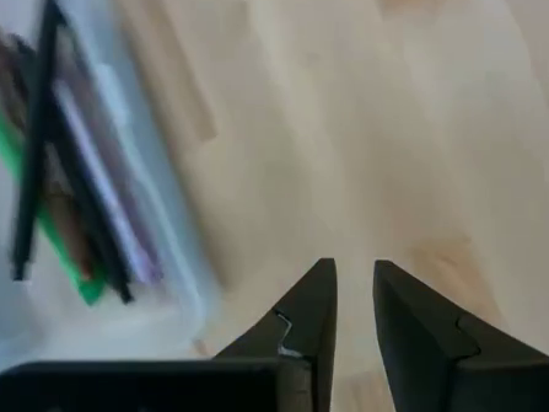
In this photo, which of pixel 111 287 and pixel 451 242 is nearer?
pixel 451 242

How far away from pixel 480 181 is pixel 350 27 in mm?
83

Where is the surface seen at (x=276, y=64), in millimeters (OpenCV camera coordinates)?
(1, -63, 177)

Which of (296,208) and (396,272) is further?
(296,208)

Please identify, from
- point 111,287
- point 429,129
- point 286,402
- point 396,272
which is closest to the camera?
point 286,402

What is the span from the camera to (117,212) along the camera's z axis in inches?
8.02

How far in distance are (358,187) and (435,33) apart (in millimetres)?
69

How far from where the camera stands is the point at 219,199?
7.74 inches

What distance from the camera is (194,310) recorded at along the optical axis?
0.203 meters

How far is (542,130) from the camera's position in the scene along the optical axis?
140 mm

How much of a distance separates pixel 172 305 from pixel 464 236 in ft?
0.476

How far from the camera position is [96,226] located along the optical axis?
0.677 ft

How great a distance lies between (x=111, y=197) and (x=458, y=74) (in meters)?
0.169

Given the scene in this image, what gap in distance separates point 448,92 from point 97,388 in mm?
155

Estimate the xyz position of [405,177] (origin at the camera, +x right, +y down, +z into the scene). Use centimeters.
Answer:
(5.5, -1.2, 16.2)

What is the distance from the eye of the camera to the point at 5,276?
240 mm

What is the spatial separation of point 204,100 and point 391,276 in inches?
5.33

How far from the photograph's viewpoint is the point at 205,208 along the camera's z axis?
20.0 cm

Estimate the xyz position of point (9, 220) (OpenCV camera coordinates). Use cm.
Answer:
(-14.9, 0.8, 24.0)

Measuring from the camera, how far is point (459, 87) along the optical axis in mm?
150

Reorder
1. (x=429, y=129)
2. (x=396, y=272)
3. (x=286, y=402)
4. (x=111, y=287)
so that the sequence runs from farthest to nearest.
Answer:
(x=111, y=287) → (x=429, y=129) → (x=396, y=272) → (x=286, y=402)

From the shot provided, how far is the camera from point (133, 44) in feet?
0.664

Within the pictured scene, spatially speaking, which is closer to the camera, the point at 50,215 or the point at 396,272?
the point at 396,272
